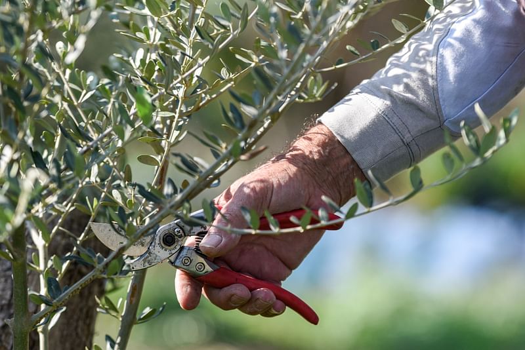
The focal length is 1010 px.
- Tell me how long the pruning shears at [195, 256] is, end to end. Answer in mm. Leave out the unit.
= 205
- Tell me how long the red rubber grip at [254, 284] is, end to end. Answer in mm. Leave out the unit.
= 111
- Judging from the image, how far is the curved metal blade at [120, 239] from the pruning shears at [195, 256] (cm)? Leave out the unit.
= 8.3
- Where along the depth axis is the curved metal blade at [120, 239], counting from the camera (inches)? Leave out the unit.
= 32.2
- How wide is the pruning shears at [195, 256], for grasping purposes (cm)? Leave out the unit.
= 6.4
